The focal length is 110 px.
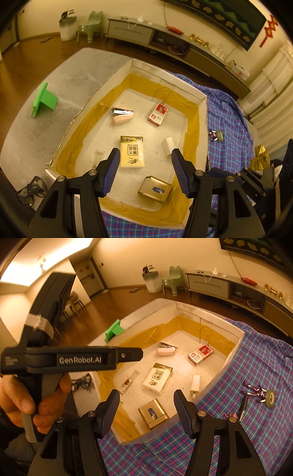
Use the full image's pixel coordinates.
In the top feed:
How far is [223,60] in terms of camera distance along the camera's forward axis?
1158mm

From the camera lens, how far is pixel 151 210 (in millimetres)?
204

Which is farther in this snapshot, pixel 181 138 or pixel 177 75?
pixel 177 75

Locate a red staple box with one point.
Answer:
(157, 114)

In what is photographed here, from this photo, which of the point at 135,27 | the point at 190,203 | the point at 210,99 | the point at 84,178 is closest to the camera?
the point at 84,178

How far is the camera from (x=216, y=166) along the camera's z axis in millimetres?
308

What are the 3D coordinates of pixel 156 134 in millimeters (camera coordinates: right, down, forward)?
(30, 35, 310)

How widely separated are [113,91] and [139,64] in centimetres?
10.0

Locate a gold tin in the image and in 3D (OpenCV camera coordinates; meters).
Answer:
(156, 190), at (0.022, 0.137, 0.194)

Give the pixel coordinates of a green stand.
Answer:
(45, 99)

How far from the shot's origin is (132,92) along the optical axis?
35.8 cm

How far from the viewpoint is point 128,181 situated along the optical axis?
23.3 centimetres

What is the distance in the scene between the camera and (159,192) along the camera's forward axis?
0.19 m

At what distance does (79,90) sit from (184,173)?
1.243 feet

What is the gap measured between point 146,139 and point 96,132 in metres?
0.13

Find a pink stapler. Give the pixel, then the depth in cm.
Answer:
[122, 116], 28.3 cm

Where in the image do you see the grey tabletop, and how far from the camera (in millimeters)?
(77, 73), 354 millimeters

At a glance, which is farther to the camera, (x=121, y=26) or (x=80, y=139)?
(x=121, y=26)

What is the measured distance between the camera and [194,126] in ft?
0.87

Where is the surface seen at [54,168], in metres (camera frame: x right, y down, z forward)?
(-0.139, 0.071, 0.120)

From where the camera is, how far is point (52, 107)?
0.838ft

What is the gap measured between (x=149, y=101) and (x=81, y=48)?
1622 millimetres

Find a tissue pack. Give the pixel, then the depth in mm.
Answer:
(132, 152), 245 mm
